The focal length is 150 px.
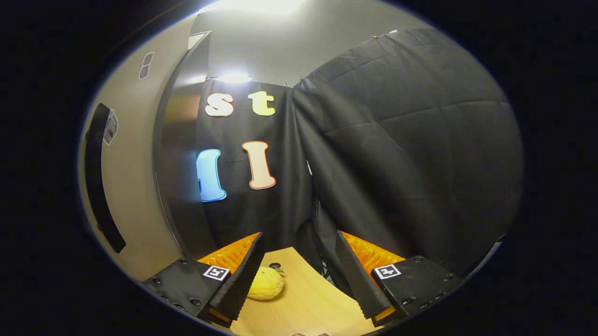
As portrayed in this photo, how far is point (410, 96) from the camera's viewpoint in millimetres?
428

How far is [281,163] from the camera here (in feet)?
3.185

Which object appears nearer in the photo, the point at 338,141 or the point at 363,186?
the point at 363,186

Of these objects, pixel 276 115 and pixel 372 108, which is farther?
pixel 276 115

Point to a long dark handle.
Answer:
(100, 182)

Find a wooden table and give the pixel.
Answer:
[303, 298]

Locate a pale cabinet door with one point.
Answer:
(133, 187)

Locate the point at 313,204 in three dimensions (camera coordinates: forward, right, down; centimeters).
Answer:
(97.2, 9.1, 25.0)

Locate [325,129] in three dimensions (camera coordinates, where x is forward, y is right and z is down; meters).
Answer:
(0.839, 0.154, -0.281)

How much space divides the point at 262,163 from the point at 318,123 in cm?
44.3

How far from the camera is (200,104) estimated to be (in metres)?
0.703

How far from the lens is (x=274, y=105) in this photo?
1.057 metres

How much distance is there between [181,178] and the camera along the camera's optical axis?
311mm

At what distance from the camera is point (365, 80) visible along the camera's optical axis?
1.929 ft

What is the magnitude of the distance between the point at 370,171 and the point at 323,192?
34.0 cm

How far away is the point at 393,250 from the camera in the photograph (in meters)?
0.499

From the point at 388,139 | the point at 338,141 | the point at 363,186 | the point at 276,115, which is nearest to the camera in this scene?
the point at 388,139

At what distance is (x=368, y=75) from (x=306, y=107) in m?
0.514

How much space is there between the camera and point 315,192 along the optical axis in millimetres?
976

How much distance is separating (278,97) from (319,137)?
581 millimetres
